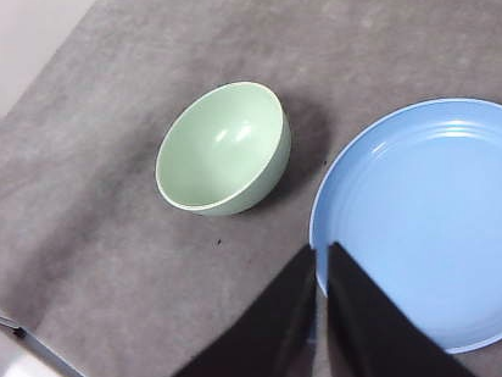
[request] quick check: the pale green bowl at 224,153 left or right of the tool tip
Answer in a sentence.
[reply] Compared with the jaws, the pale green bowl at 224,153 is off to the left.
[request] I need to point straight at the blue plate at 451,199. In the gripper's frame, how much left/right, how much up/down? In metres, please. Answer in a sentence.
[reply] Aligning the claw with the blue plate at 451,199 in the gripper's frame takes 0.102 meters to the right and 0.131 meters down.
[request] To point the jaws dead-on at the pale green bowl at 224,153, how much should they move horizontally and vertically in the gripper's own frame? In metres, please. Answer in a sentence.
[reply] The in-plane displacement from the gripper axis to the pale green bowl at 224,153 amounts to 0.094 meters to the left and 0.148 meters down.
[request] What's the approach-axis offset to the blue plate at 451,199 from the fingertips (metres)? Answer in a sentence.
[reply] The approach-axis offset between the TCP and the blue plate at 451,199 is 0.271 meters.
